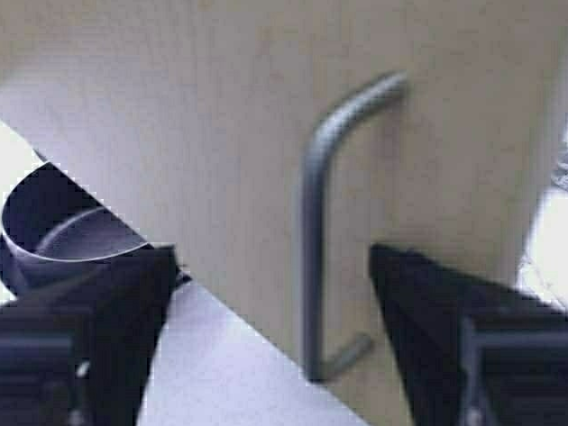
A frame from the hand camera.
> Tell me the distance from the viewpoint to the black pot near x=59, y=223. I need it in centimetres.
74.6cm
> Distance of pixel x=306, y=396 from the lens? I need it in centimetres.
61.0cm
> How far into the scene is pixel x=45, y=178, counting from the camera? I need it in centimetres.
71.9cm
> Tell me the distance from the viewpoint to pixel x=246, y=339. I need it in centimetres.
66.6cm
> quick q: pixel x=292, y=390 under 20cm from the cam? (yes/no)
no
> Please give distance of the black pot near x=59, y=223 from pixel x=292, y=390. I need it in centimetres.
36.1cm
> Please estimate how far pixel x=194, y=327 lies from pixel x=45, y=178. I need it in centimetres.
25.5cm
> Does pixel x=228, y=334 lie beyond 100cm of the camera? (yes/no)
no
